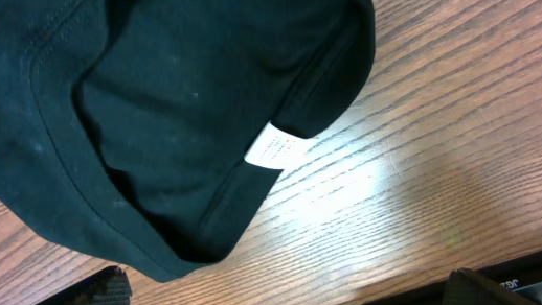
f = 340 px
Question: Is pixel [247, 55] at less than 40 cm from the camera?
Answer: yes

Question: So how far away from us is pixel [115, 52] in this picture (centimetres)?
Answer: 17.8 cm

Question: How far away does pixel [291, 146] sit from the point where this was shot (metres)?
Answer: 0.194 m

